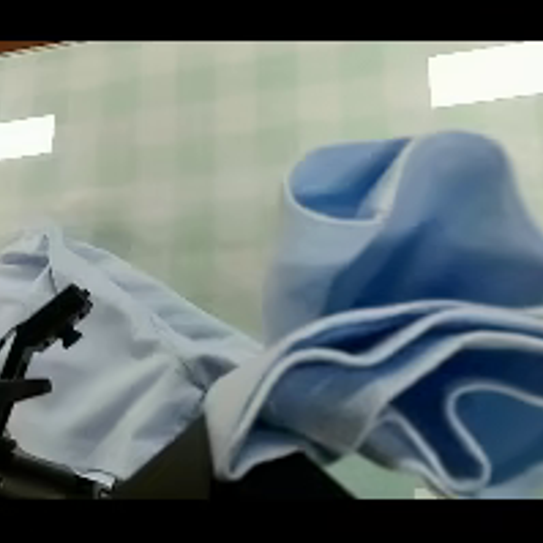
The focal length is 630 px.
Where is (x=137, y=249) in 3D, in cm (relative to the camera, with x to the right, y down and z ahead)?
(-12.4, -2.0, 57.3)

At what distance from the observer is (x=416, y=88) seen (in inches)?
23.09

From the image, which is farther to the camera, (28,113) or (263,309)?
(28,113)

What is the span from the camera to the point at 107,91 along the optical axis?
648mm

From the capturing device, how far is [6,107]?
66.4 centimetres

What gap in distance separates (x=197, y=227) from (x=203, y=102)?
0.137m

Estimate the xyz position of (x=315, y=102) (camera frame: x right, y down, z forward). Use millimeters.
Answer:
(40, -158, 598)

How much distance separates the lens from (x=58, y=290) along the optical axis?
0.568m

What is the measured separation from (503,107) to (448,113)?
0.044 metres

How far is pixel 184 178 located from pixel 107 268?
4.40 inches

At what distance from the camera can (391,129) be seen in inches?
22.58

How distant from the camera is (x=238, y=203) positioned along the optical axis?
0.572m

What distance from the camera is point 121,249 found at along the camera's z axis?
0.576m

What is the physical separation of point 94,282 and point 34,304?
0.069 m

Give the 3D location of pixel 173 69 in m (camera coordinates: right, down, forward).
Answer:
(-0.100, -0.205, 0.643)

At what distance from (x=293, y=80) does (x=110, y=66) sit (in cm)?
19.8

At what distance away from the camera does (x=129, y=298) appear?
543mm

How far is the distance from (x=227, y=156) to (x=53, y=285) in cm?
20.4

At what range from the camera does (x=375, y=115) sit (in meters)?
0.581

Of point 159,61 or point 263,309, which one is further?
point 159,61
